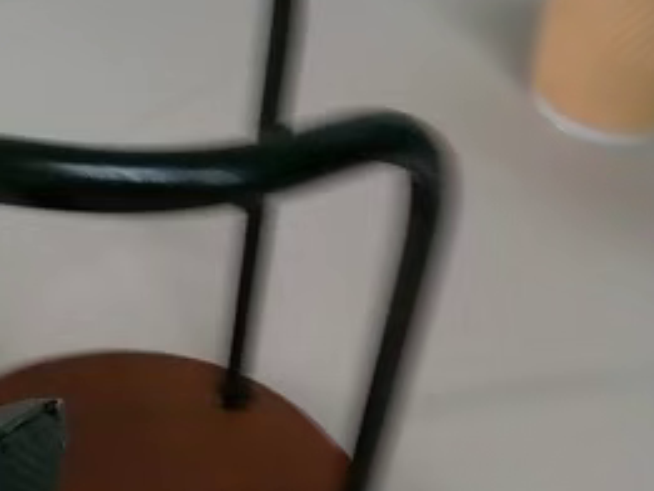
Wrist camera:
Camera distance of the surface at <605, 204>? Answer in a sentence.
The surface at <605, 204> appears at a camera distance of 33.0 centimeters.

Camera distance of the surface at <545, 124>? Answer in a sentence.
The surface at <545, 124> appears at a camera distance of 36.6 centimeters.

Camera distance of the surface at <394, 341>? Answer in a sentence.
The surface at <394, 341> appears at a camera distance of 12.8 centimeters.

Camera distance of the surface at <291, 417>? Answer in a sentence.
The surface at <291, 417> appears at a camera distance of 20.7 centimeters.

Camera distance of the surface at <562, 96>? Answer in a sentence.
The surface at <562, 96> appears at a camera distance of 36.2 centimeters.

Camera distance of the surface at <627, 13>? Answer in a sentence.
The surface at <627, 13> appears at a camera distance of 33.3 centimeters.

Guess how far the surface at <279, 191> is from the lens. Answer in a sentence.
The surface at <279, 191> is at a depth of 9.4 centimeters.

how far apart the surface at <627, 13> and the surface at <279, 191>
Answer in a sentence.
The distance separating the surface at <627, 13> and the surface at <279, 191> is roughly 26.9 centimeters.

